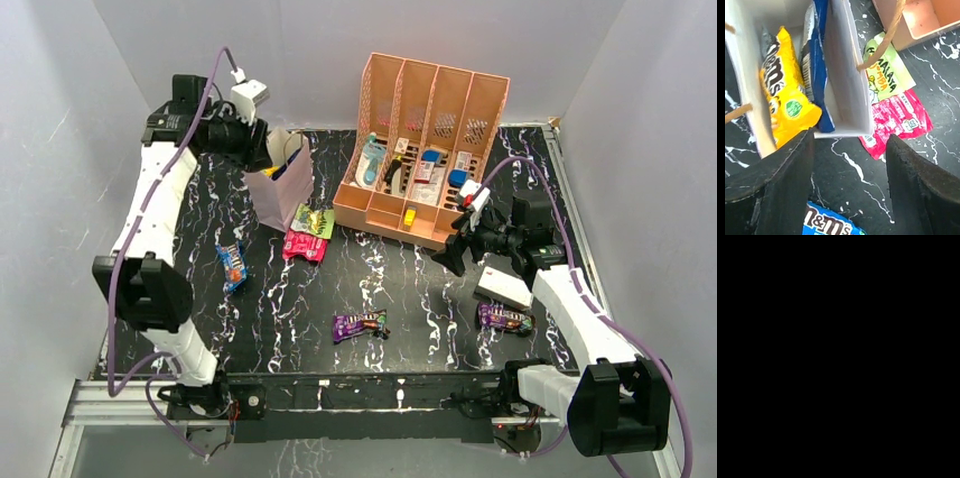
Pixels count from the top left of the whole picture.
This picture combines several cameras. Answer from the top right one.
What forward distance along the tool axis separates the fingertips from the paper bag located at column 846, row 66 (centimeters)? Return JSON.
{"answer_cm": 8.6}
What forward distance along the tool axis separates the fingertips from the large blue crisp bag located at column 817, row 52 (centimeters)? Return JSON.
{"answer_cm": 9.1}
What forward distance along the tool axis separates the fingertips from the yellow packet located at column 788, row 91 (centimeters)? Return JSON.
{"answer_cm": 7.4}
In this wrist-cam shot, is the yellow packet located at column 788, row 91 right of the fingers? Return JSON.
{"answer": false}
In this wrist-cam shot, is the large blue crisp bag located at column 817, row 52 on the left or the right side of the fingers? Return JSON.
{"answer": "left"}
